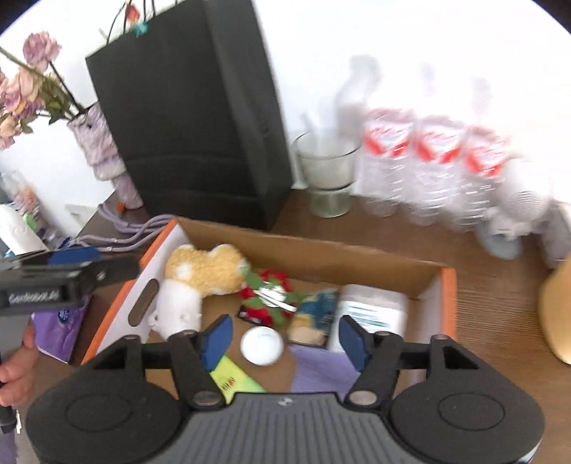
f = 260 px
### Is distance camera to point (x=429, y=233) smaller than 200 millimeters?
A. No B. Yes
A. No

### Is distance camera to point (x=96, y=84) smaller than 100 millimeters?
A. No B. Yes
A. No

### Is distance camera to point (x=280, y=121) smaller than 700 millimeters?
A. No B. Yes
B. Yes

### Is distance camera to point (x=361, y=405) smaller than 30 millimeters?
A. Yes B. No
B. No

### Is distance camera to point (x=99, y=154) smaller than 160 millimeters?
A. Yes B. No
B. No

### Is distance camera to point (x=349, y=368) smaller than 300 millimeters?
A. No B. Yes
B. Yes

